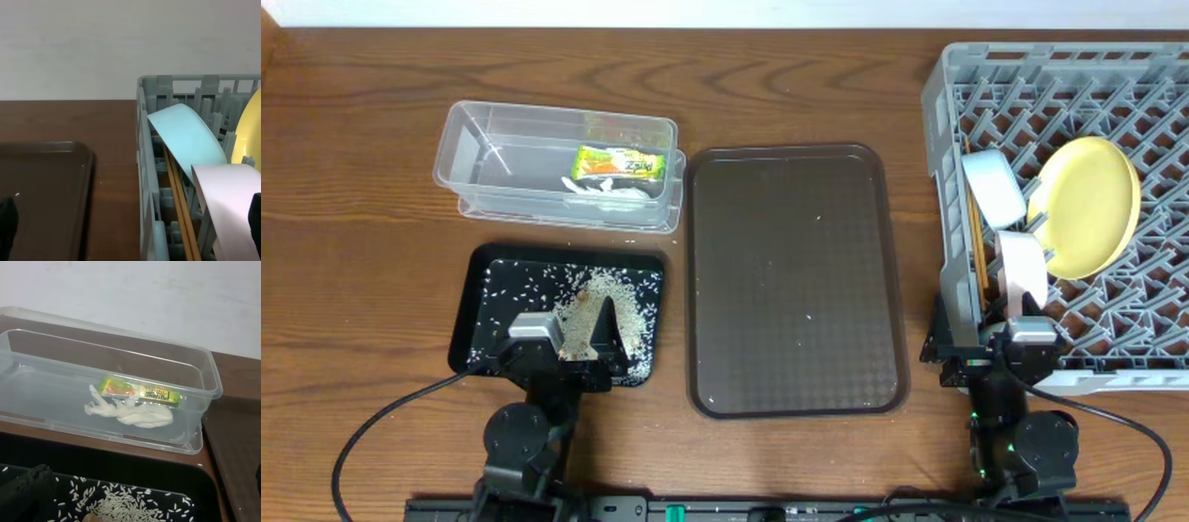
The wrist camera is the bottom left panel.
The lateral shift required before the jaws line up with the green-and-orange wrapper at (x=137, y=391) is 2 centimetres to the left.
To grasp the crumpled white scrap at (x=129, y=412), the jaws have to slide left.
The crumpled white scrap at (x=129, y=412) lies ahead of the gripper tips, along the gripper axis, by 18 centimetres.
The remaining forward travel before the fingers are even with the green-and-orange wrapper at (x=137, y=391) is 17 centimetres.
